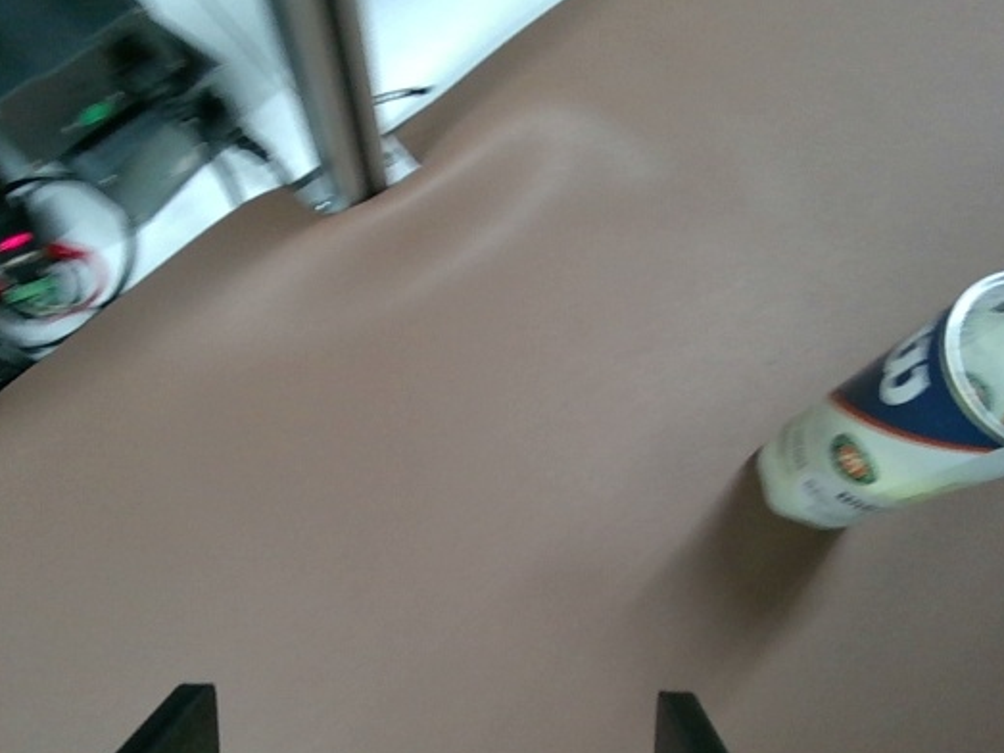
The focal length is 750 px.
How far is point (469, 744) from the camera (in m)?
0.441
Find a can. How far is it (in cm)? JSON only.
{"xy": [928, 433], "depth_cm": 30.9}
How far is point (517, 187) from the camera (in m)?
0.534
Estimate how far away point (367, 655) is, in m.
0.452
